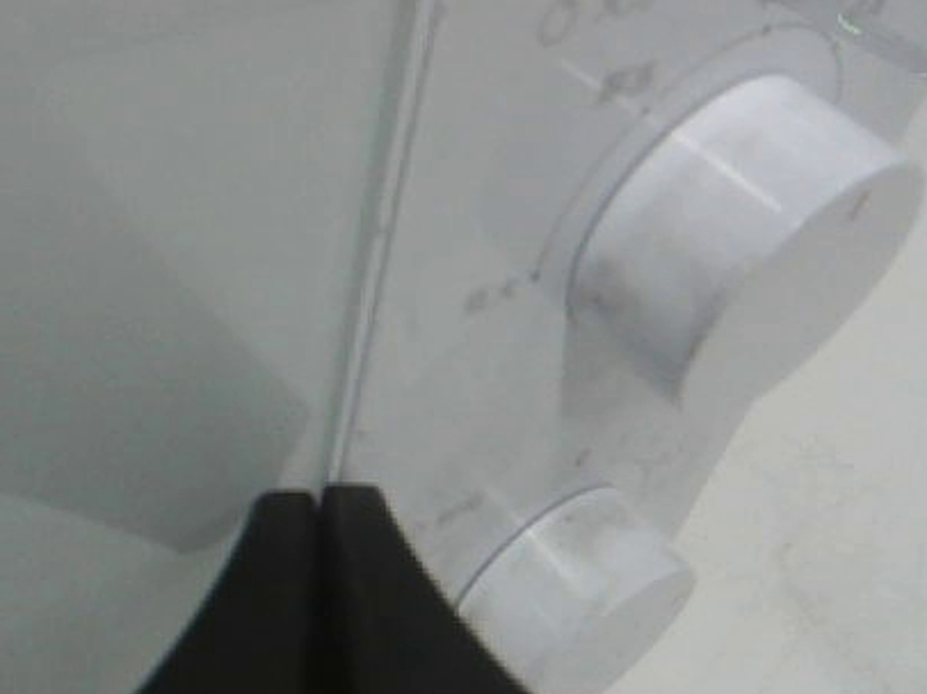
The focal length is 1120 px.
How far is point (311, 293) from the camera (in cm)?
11.1
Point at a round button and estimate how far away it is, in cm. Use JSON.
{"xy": [752, 229], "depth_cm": 11.6}
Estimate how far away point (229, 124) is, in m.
0.092
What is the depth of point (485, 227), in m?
0.118
